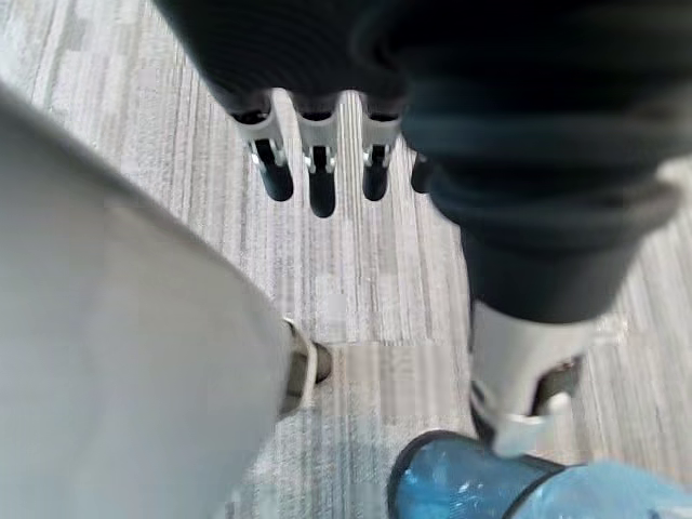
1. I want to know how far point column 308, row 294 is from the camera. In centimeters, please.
50.7
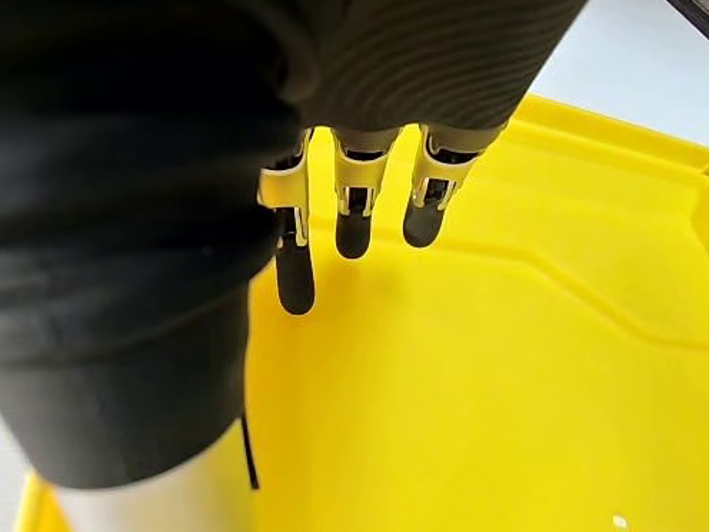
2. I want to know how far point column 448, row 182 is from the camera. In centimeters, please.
13.4
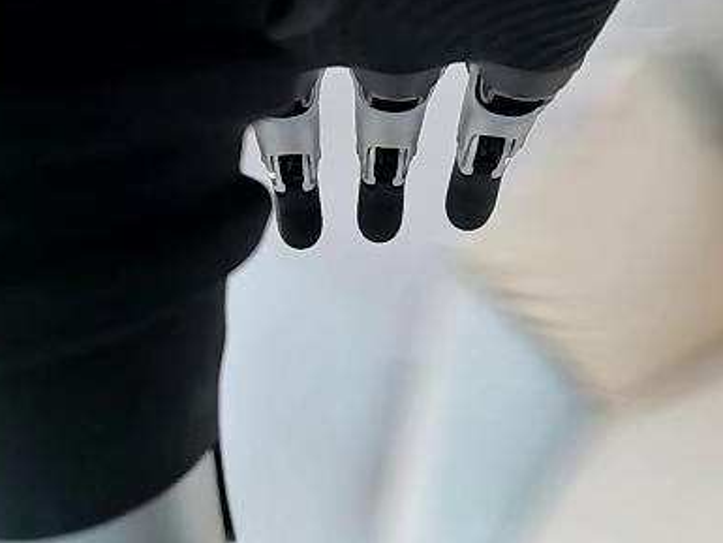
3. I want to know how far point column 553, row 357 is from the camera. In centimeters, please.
84.8
